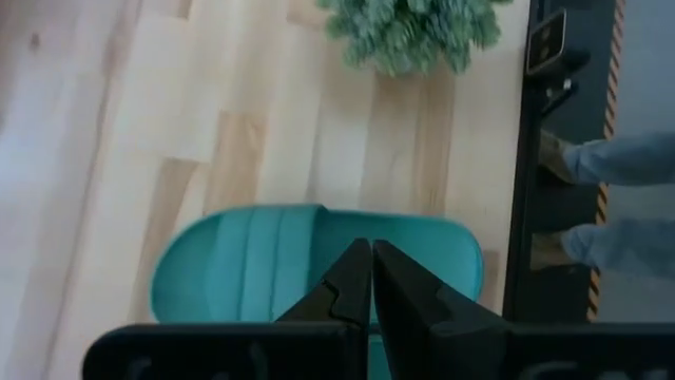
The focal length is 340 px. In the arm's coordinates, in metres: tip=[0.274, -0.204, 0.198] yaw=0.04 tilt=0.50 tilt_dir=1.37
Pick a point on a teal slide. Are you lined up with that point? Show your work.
Teal slide: at (243, 264)
Spot straight below the gripper: (325, 245)
Error right in the picture ~ -0.063 m
Error up in the picture ~ -0.013 m
Picture right, in the arm's axes = (cos(yaw), sin(yaw)) = (cos(0.04), sin(0.04)) = (0.999, 0.040)
Picture up, in the arm's axes = (-sin(yaw), cos(yaw)) = (-0.040, 0.999)
Move = error right * picture right + error up * picture up = -0.063 * (0.999, 0.040) + (-0.013) * (-0.040, 0.999) = (-0.062, -0.016) m
Target = tip + move = (0.274, -0.204) + (-0.062, -0.016) = (0.212, -0.220) m
Distance to move = sqrt((-0.062)**2 + (-0.016)**2) = 0.064 m
Lined up (within 0.02 m)? 0.064 >= 0.02, so no
